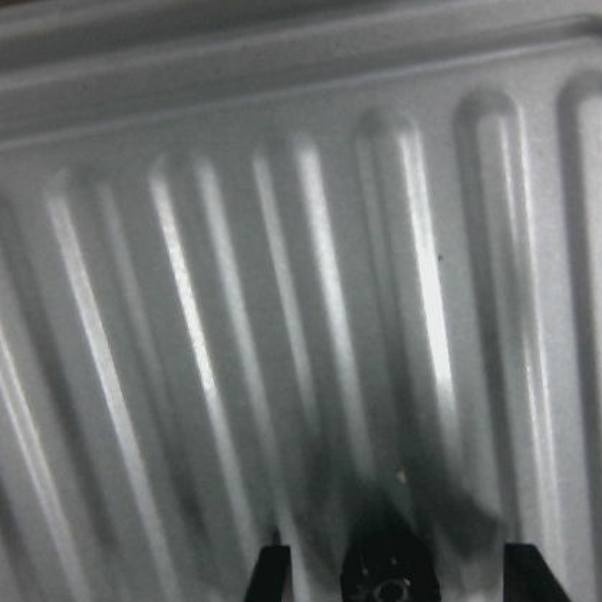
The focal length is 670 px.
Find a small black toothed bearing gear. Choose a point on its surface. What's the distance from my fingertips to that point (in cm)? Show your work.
Where the fingertips would meet: pixel (396, 582), depth ≈ 16.0 cm
Small black toothed bearing gear: pixel (391, 589), depth ≈ 14.9 cm
Ahead = object depth - fingertip depth = 14.9 - 16.0 = -1.1 cm
Right of the fingertips ≈ -0.2 cm
Down from the fingertips ≈ -0.3 cm
Distance = sqrt(ahead^2 + right^2 + down^2) = sqrt((-1.1)^2 + (-0.2)^2 + (-0.3)^2) = 1.2 cm
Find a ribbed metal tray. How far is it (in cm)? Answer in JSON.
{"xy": [234, 273], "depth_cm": 13.7}
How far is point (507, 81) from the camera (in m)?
0.129
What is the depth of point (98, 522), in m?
0.150
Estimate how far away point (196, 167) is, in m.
0.131
